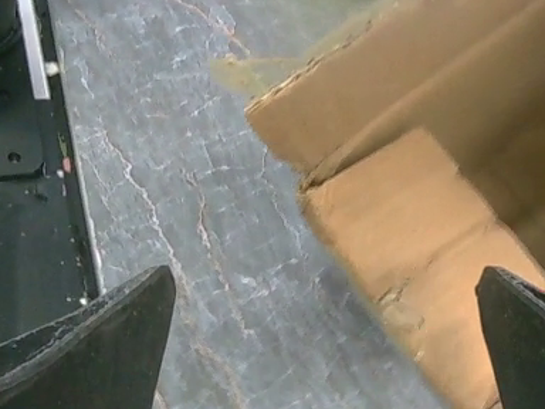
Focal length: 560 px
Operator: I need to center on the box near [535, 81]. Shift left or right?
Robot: Right.
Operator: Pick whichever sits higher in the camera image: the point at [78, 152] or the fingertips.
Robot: The point at [78, 152].
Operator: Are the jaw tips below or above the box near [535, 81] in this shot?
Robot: Below.
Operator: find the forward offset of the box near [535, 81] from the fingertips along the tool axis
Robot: 128 mm.
